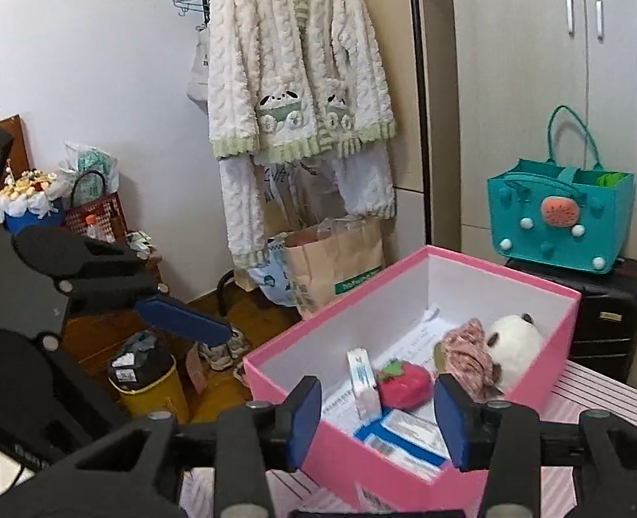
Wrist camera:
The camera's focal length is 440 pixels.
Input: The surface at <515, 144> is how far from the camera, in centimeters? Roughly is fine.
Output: approximately 106 cm
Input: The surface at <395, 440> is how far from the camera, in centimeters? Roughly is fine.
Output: approximately 40 cm
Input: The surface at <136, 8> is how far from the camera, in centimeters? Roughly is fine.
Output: approximately 139 cm
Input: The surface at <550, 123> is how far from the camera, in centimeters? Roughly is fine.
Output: approximately 93 cm
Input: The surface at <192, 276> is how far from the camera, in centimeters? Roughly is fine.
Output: approximately 188 cm
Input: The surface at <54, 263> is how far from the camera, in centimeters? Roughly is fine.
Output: approximately 20 cm
